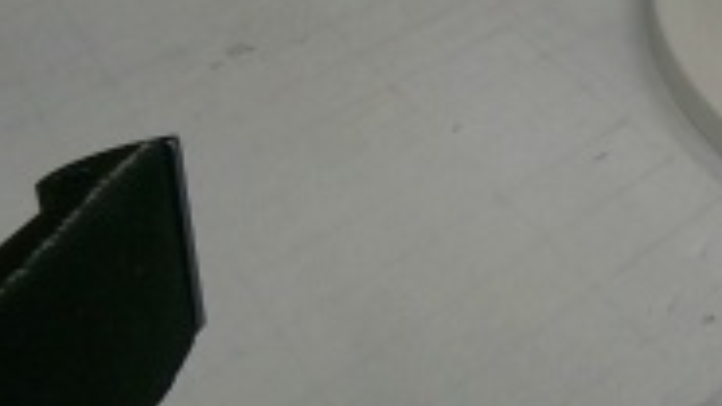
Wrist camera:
the point at (200, 208) z-depth:
24.8 centimetres
the white gridded mat near (263, 17) z-depth:
30.3 centimetres
farther from camera (the point at (310, 95) vs the point at (107, 302)):
The point at (310, 95)
Distance (the white gridded mat near (263, 17), the point at (329, 298)):
12.3 centimetres
the point at (220, 365) camera distance:
21.6 centimetres
